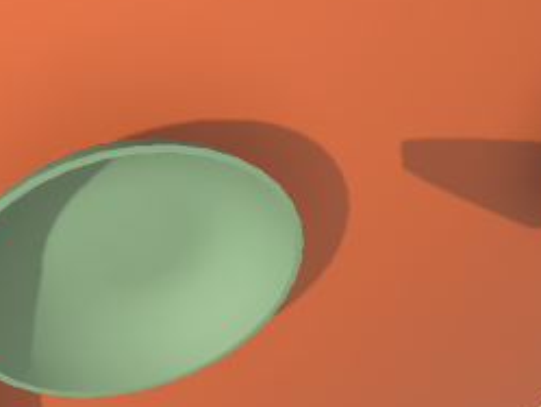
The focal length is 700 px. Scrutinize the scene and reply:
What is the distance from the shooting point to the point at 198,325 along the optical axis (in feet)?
1.04

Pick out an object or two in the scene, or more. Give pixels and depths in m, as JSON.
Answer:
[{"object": "bowl", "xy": [122, 268], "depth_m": 0.298}]

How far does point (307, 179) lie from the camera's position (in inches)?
12.07

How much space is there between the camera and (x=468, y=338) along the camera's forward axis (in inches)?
17.77

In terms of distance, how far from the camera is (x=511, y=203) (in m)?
0.37

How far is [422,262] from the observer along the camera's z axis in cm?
37.7

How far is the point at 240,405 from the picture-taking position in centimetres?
40.8

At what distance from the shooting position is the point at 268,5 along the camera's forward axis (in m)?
0.25

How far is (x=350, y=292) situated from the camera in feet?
1.22
